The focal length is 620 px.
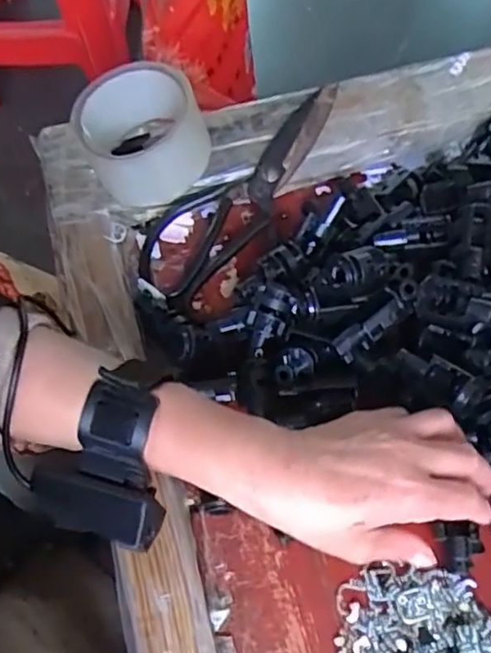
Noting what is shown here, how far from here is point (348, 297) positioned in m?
0.41

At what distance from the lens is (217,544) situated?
373 millimetres

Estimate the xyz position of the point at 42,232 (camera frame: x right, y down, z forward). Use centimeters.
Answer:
(-46.1, -20.6, 144.2)

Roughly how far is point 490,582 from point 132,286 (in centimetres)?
31.1

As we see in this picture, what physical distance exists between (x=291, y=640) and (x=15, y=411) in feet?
0.67

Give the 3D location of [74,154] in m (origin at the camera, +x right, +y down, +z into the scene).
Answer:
(-0.132, -0.130, 0.497)

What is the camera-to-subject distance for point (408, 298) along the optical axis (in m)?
0.40

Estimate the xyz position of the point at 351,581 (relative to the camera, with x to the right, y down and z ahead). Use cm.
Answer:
(6.4, 15.5, 35.7)

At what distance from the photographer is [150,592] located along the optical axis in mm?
341

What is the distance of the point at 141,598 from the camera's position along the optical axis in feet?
1.12

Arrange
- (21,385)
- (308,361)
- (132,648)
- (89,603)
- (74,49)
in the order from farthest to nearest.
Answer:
(74,49)
(89,603)
(308,361)
(132,648)
(21,385)

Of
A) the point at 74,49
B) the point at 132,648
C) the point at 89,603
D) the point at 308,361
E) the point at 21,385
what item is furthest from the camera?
the point at 74,49

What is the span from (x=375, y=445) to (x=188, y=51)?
1.930 feet

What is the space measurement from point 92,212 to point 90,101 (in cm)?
7.7

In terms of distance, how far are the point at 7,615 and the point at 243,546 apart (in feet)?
0.47

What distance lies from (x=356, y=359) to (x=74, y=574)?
26.7 cm

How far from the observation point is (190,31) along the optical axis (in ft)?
2.41

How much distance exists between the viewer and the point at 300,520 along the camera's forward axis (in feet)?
0.95

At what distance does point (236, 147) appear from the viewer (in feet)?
1.59

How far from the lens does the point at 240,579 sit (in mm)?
361

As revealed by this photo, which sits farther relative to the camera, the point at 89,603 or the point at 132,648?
the point at 89,603

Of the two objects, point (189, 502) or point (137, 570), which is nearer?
point (137, 570)
